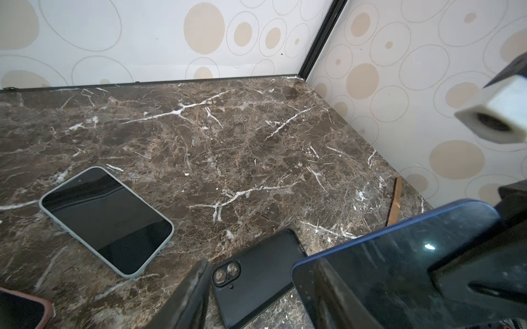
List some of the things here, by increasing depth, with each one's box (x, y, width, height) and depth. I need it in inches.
black smartphone: [39, 167, 135, 111]; 9.4 in
black smartphone: [212, 229, 94, 100]; 9.9 in
brown wooden stick: [386, 176, 16, 50]; 17.0 in

